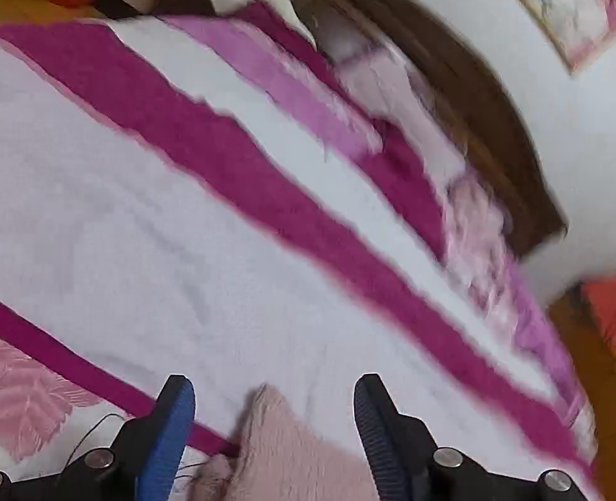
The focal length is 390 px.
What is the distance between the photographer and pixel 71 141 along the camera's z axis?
240 mm

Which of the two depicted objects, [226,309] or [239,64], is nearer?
[226,309]

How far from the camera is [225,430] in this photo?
0.184 m

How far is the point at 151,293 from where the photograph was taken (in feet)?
0.683

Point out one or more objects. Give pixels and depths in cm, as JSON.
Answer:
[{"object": "bedspread", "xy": [54, 206], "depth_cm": 19.3}]

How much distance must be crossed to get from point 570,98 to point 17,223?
2.310 metres

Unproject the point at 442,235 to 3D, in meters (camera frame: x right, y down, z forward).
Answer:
(0.309, -0.037, 0.855)

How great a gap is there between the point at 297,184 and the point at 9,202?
37.7cm

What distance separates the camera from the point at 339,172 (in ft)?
2.229

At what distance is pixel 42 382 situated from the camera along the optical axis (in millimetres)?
128

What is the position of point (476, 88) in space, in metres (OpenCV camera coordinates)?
(0.827, -0.797, 1.655)

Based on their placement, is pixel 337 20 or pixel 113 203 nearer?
pixel 113 203

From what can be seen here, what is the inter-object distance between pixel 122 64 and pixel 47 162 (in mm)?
238

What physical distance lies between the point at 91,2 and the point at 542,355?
2.420 m

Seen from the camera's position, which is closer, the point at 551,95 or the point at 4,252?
the point at 4,252

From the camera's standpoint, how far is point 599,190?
184.5cm

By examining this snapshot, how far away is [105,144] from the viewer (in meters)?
0.265

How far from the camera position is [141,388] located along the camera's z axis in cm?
16.5
